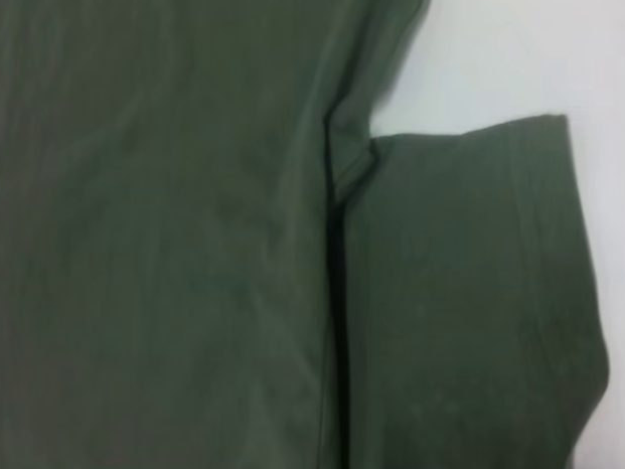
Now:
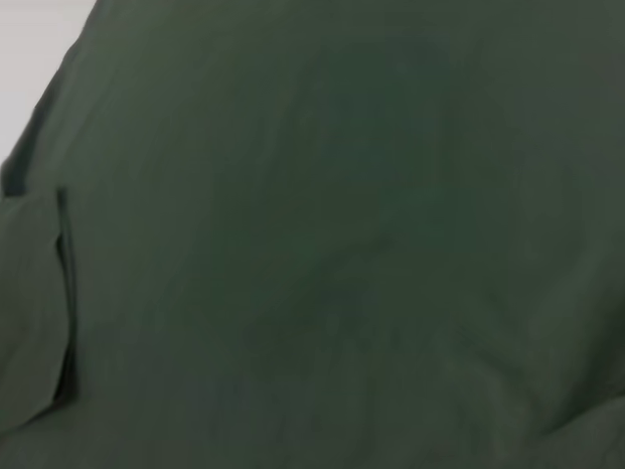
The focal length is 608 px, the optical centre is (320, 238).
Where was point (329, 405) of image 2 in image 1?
[109, 329]
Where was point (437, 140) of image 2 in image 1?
[166, 10]
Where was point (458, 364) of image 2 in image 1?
[225, 240]
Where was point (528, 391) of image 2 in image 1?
[293, 242]
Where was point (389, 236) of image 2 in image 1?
[138, 129]
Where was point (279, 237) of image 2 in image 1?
[30, 169]
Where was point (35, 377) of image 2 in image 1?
out of view
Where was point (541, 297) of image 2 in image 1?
[290, 140]
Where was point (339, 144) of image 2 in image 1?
[72, 48]
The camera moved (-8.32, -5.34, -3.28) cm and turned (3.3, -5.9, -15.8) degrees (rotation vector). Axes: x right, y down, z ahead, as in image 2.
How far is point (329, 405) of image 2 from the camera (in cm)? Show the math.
Same point in image 1: (109, 329)
Lens distortion: small
With the camera's turn undone = (109, 329) rotated by (-3.3, 5.9, 15.8) degrees = (154, 310)
Parallax in x = 154 - 329 = -175 px
Pixels from centre = 154 - 320 = -166 px
Depth = (focal length * move right - pixels from centre * move ahead) / parallax = (608 * (-8.32) - (-166) * (-3.28)) / (-175) = (-5058.56 - 544.48) / (-175) = -5603.04 / (-175) = 32.0 cm
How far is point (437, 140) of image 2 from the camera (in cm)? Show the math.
Same point in image 1: (166, 10)
Lens distortion: small
With the camera's turn undone = (166, 10) rotated by (-3.3, 5.9, 15.8) degrees = (293, 28)
Parallax in x = 293 - 437 = -144 px
Pixels from centre = 293 - 320 = -27 px
Depth = (focal length * move right - pixels from centre * move ahead) / parallax = (608 * (-8.32) - (-27) * (-3.28)) / (-144) = (-5058.56 - 88.56) / (-144) = -5147.12 / (-144) = 35.7 cm
